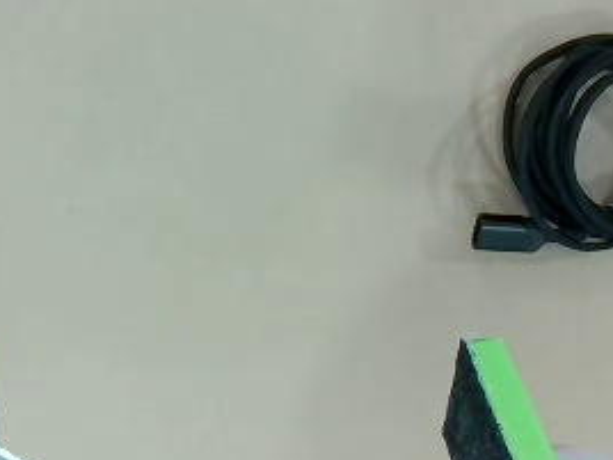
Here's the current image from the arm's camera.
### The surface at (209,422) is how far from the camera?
15.4 in

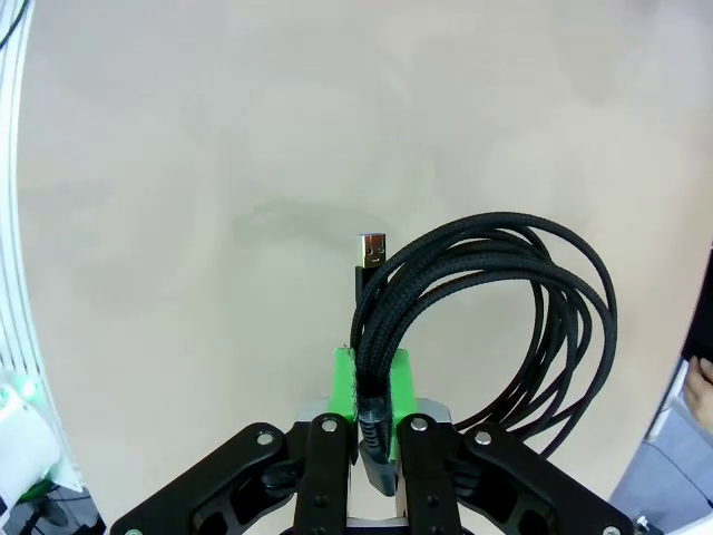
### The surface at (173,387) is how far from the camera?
11.3 in

